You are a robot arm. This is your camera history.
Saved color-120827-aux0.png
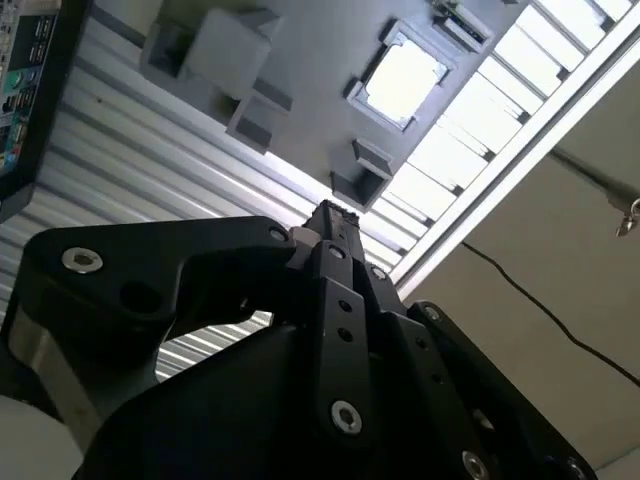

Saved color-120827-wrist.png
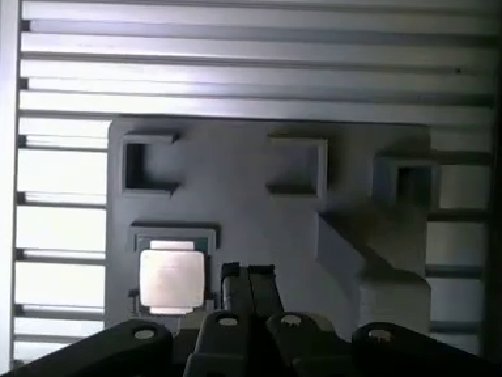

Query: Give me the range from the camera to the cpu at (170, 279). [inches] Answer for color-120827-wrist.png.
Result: 13.3
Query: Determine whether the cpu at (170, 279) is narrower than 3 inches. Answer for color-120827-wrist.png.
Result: Yes.
